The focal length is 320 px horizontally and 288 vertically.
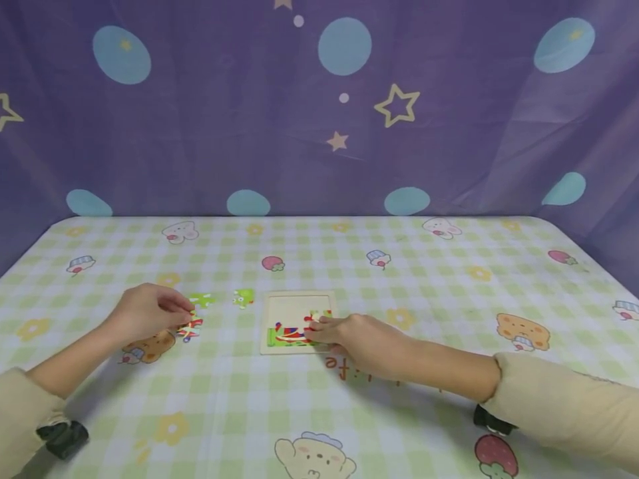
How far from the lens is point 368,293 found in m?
0.495

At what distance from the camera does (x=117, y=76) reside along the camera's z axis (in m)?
0.415

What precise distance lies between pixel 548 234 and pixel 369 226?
1.113 feet

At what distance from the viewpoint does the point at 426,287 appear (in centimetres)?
51.3

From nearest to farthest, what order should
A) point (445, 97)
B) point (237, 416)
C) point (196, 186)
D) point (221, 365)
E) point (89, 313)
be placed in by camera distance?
point (237, 416) < point (221, 365) < point (89, 313) < point (445, 97) < point (196, 186)

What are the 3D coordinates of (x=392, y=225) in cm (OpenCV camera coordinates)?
(14.5, -3.1, 64.4)

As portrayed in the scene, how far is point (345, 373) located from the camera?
0.390 metres

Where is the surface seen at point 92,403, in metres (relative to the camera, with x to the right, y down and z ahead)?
(-0.252, 0.203, 0.334)

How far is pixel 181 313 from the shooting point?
1.366ft

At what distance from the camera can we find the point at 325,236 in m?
0.602

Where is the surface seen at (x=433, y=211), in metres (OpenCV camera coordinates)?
(0.230, -0.064, 0.663)

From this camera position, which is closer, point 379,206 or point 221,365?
point 221,365

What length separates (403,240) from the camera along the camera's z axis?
1.999 ft

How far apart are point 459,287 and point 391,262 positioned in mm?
110

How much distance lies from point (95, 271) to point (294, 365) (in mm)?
371

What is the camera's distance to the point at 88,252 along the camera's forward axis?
20.63 inches

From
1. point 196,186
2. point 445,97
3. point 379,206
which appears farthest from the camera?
point 379,206

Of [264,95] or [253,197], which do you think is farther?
[253,197]

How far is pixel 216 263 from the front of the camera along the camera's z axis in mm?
527

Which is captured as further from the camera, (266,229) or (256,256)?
(266,229)

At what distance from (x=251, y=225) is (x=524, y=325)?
0.473 metres

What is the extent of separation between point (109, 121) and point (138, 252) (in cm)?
23.9

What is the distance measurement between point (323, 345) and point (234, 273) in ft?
0.647
